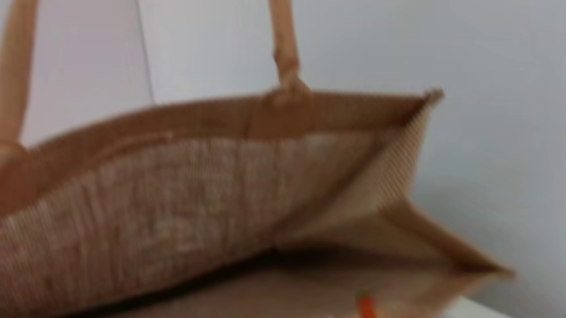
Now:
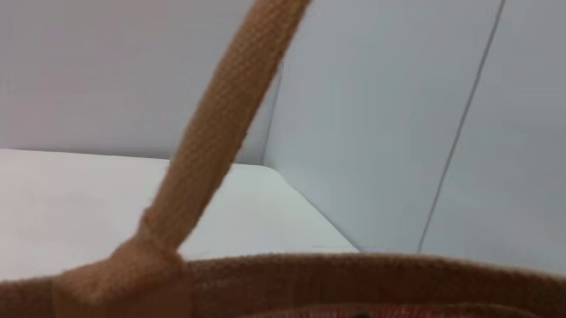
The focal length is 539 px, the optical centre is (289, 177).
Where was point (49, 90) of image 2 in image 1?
out of view
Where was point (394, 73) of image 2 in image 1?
[238, 49]
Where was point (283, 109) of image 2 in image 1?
hidden
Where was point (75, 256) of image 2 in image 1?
hidden
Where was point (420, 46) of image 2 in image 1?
[249, 19]
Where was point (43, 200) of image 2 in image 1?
out of view
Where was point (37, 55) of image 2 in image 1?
out of view
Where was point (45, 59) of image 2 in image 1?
out of view
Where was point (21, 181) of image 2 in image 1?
out of view
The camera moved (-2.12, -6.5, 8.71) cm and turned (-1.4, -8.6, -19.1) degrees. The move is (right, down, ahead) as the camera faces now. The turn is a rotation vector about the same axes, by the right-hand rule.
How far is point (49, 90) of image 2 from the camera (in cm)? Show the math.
Same point in image 1: out of view, so can't triangulate
Depth by eye ~ 80.6 cm
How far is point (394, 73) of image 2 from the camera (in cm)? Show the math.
Same point in image 1: (238, 49)
Lens distortion: small
Without the rotation = (238, 49) rotated by (1.4, 8.6, 19.1) degrees = (365, 38)
Disparity in y = 38 - 73 = -35 px
Pixels from centre = 38 - 177 = -139 px
Depth = (focal length * move down - pixels from centre * move ahead) / disparity = (539 * (-6.5) - (-139) * 8.71) / (-35) = (-3503.5 - (-1210.69)) / (-35) = -2292.81 / (-35) = 65.5 cm
